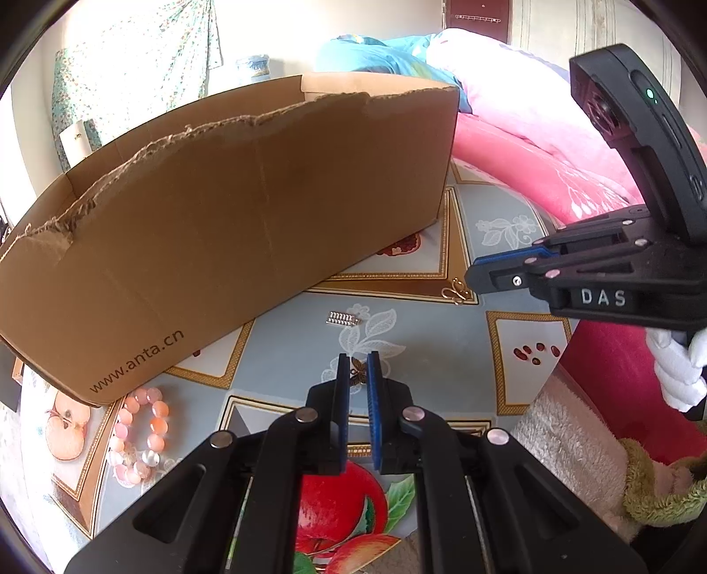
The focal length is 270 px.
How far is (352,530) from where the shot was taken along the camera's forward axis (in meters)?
0.084

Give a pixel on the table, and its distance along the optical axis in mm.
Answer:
[442,353], 139 mm

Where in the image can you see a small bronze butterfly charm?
[356, 374]

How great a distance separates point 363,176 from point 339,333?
0.284ft

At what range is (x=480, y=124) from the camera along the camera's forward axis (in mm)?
366

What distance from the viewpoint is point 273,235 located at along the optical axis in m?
0.124

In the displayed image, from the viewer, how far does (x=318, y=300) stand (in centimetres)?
16.4

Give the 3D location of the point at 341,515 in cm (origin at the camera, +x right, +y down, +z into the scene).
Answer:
(-0.5, 9.3, 8.8)

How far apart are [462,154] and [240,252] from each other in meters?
0.309

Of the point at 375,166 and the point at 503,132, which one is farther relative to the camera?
the point at 503,132

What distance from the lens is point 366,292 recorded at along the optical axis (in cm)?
16.8

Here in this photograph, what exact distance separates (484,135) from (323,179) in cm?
33.0

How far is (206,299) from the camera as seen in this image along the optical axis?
4.78 inches

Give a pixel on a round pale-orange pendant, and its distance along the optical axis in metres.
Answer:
(158, 426), 0.104 metres

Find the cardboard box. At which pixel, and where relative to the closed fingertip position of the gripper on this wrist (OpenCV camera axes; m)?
(247, 199), offset (-0.045, -0.076, -0.028)

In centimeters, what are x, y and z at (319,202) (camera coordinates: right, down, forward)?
(-1.7, -4.8, 12.9)

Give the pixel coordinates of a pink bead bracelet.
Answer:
[138, 435]

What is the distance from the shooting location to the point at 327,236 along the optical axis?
0.149 metres

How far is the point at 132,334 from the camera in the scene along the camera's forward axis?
0.100 metres

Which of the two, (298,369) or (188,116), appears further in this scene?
(188,116)

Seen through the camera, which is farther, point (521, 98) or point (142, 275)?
point (521, 98)

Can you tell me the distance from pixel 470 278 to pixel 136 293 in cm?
17.9
